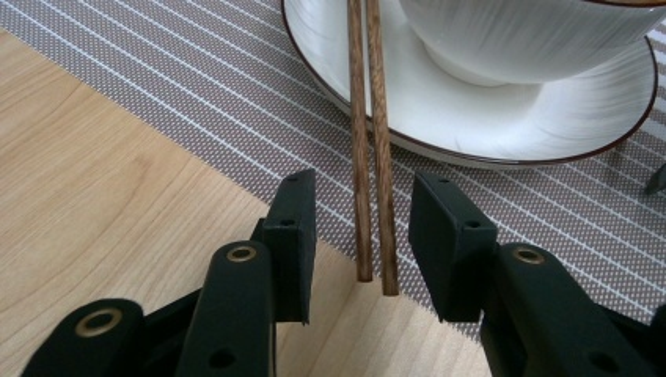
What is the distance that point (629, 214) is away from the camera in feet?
0.517

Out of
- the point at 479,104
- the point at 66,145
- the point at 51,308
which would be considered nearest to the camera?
the point at 51,308

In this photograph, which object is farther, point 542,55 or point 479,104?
point 479,104

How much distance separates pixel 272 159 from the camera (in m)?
0.153

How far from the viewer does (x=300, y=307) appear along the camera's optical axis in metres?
0.076

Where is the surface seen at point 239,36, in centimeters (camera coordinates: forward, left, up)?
(18.7, 5.2, 8.4)

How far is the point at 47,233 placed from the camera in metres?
0.129

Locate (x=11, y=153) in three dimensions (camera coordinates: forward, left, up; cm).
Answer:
(14.3, 13.6, 1.5)

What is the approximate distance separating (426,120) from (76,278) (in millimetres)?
156

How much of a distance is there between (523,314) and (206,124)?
145mm

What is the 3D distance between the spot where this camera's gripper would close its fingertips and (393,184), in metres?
0.044

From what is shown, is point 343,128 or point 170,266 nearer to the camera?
point 170,266

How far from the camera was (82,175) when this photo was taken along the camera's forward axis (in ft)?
0.463

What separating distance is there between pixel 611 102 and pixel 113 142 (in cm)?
23.0

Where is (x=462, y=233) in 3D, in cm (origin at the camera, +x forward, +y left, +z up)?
(7.2, -2.7, -0.9)

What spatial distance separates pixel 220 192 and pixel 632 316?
17.4 cm

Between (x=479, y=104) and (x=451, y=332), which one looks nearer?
(x=451, y=332)

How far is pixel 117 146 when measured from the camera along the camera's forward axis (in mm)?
149

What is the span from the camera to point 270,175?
0.489 feet

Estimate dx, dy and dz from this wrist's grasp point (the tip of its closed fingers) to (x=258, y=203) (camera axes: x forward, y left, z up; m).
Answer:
(0.029, 0.041, 0.001)

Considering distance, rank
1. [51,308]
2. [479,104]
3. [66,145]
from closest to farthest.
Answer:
1. [51,308]
2. [66,145]
3. [479,104]

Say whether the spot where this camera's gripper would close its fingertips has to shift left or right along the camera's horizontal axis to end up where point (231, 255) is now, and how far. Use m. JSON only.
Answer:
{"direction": "left", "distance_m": 0.030}

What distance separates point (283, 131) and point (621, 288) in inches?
6.28

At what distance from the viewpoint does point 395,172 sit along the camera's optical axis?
0.156 metres

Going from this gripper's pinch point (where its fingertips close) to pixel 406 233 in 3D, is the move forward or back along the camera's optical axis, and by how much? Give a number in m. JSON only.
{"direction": "forward", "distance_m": 0.027}

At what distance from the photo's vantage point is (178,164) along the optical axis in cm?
14.8
